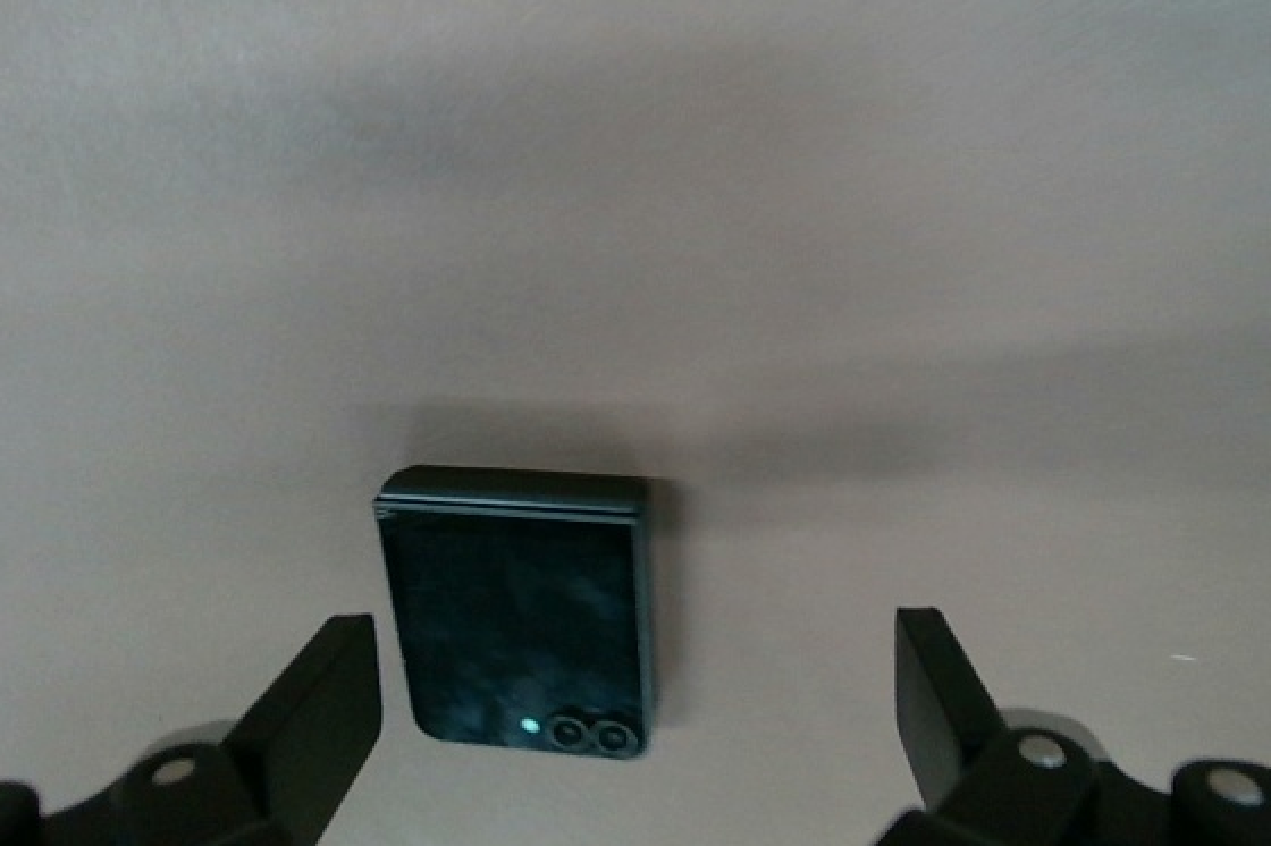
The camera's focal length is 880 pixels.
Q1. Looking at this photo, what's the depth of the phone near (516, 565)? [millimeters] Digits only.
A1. 227

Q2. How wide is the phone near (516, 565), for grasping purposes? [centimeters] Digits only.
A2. 7.0

